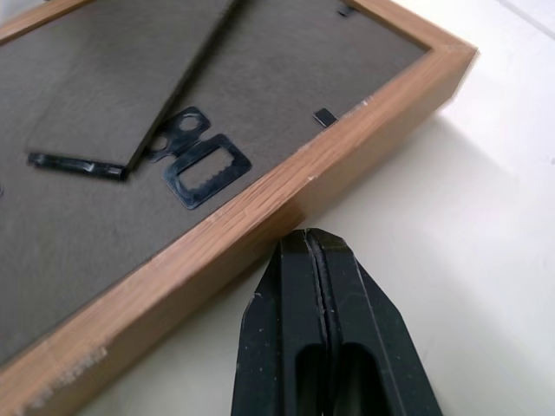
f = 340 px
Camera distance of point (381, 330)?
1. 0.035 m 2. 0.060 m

2

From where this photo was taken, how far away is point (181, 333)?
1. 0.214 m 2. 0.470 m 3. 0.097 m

3

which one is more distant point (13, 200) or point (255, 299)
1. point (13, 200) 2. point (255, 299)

1

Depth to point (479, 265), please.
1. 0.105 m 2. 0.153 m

1

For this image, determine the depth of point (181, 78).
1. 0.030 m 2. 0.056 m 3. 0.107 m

3

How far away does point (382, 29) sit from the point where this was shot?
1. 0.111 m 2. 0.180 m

1

